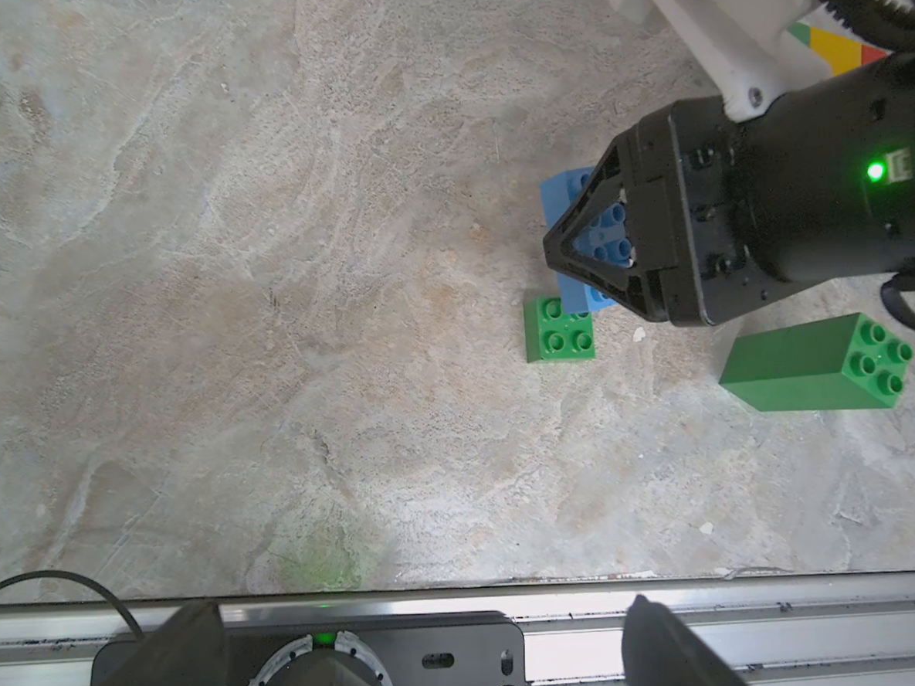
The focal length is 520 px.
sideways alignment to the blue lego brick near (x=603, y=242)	Right: 8.6 centimetres
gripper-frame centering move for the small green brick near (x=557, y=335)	Right: 7.0 centimetres, down: 3.8 centimetres
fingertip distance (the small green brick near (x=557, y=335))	19.5 centimetres
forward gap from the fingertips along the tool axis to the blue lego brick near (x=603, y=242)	17.7 centimetres
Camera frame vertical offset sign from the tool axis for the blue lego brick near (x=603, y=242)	Up
